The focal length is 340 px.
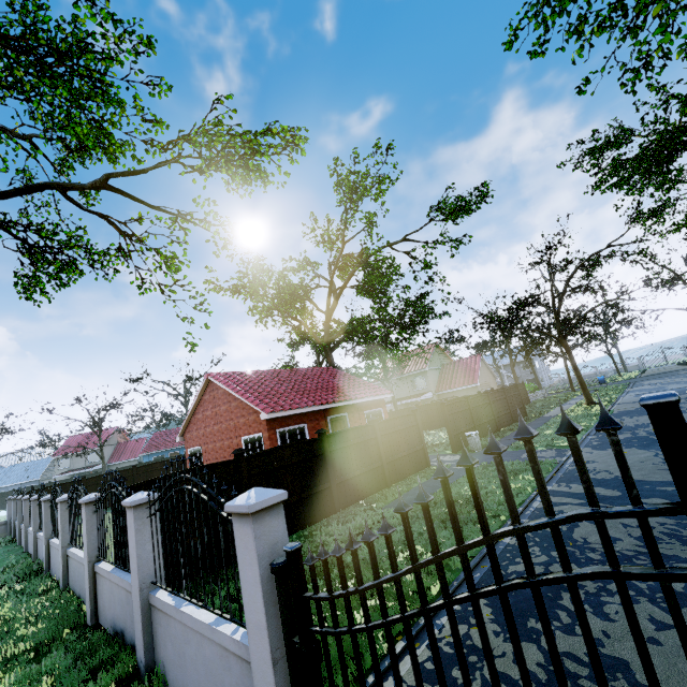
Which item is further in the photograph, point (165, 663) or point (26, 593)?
point (26, 593)

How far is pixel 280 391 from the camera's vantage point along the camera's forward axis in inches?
781

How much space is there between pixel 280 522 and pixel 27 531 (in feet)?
63.7

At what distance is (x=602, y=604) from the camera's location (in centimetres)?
448

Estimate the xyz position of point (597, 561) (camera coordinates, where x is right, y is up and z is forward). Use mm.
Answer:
(4050, -3485, 5480)

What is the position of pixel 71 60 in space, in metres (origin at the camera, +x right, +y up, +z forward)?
(-14.15, 14.71, 17.86)

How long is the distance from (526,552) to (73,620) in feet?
31.9

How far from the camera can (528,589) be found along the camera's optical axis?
16.9ft

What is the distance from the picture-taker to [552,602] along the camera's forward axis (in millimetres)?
4738

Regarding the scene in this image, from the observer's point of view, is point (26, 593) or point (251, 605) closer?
point (251, 605)

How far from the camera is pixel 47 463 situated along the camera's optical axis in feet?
202

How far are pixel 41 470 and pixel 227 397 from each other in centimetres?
6417

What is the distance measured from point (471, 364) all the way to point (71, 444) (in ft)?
222

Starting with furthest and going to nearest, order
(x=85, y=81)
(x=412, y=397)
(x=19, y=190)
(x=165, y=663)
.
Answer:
(x=412, y=397)
(x=85, y=81)
(x=19, y=190)
(x=165, y=663)

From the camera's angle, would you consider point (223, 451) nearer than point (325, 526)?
No

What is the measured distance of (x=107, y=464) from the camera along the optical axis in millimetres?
58938

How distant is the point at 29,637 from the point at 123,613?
284 cm

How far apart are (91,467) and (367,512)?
208ft

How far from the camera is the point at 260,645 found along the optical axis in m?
2.92

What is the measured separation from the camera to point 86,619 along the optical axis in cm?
721

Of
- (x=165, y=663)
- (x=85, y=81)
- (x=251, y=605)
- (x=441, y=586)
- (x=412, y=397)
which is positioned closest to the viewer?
(x=441, y=586)

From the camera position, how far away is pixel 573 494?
28.3 ft

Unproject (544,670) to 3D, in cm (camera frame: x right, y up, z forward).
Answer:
(216, -351, 368)
